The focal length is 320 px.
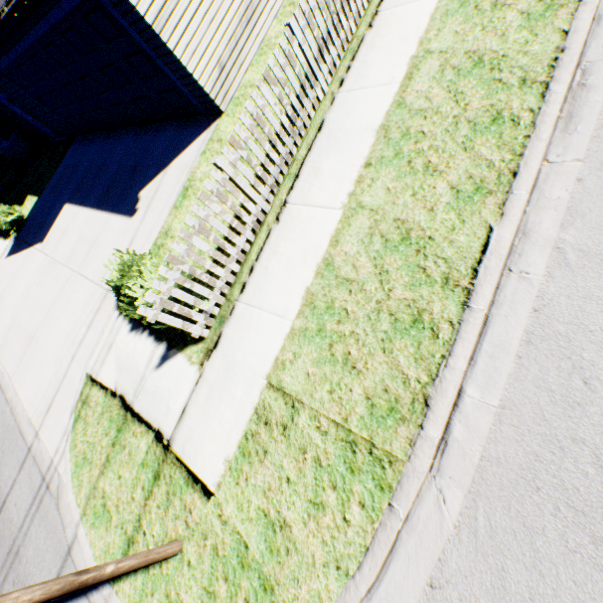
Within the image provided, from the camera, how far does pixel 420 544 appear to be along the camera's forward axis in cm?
289

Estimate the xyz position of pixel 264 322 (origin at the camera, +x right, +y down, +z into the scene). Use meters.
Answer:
(-0.53, 0.30, 4.57)

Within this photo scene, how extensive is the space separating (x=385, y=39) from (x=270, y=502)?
23.6ft

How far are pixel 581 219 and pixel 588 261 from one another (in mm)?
468

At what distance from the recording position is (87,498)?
5.13 meters

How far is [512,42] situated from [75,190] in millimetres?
12825

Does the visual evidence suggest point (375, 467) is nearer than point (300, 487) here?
Yes

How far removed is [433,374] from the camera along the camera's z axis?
323cm

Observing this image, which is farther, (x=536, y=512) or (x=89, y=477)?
(x=89, y=477)

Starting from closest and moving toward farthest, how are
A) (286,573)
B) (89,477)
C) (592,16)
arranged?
(286,573)
(592,16)
(89,477)

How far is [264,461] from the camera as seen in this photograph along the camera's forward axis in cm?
381

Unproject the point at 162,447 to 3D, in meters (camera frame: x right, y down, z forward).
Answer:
(-2.08, 2.17, 4.71)

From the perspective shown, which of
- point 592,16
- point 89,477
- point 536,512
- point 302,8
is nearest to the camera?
point 536,512

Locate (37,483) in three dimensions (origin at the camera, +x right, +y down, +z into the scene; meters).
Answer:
(-5.15, 3.54, 6.11)

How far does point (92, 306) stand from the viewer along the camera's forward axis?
24.5ft

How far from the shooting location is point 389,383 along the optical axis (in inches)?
134

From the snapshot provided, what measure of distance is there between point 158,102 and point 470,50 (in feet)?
24.8

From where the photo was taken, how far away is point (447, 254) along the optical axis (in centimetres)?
359

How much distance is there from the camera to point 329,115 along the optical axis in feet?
17.9

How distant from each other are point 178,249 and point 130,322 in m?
2.85

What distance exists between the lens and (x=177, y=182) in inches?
297

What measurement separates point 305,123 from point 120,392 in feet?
19.1

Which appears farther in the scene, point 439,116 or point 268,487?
point 439,116
